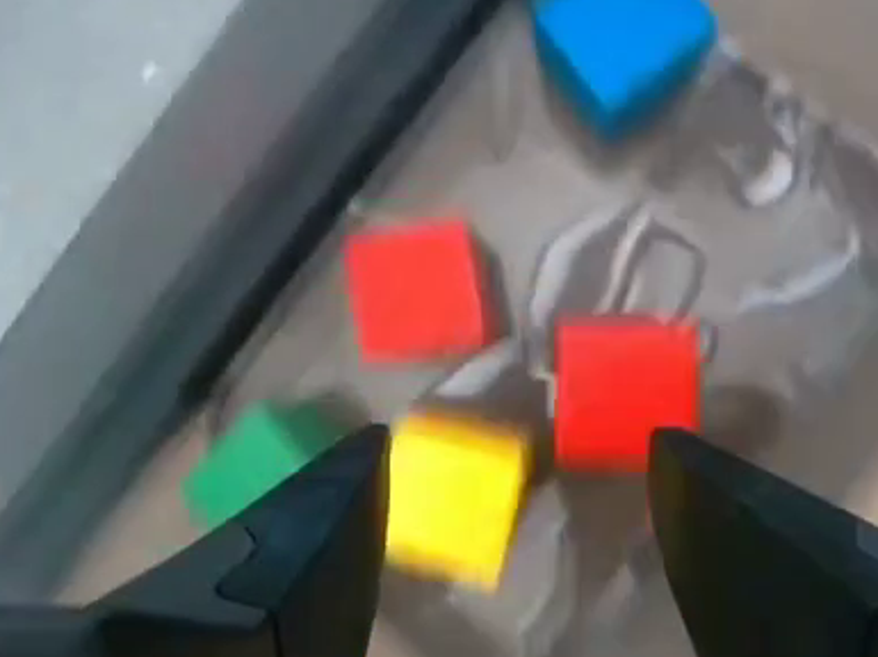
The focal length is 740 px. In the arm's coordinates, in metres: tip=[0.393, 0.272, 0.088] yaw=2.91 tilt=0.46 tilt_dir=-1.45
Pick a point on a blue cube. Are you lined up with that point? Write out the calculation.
Blue cube: at (623, 28)
Going straight down, the gripper lands at: (541, 446)
Gap right in the image ≈ 0.020 m
Gap up in the image ≈ 0.091 m
Image right, in the arm's axes = (cos(yaw), sin(yaw)) = (cos(2.91), sin(2.91)) = (-0.973, 0.230)
Image up, in the arm's axes = (-sin(yaw), cos(yaw)) = (-0.230, -0.973)
Move = gap right × image right + gap up × image up = 0.020 × (-0.973, 0.230) + 0.091 × (-0.230, -0.973) = (-0.040, -0.084) m
New position = tip + move = (0.393, 0.272) + (-0.040, -0.084) = (0.353, 0.188) m
Length of the move = √((-0.040)² + (-0.084)²) = 0.093 m
Lined up (within 0.02 m)? 0.093 ≥ 0.02, so no
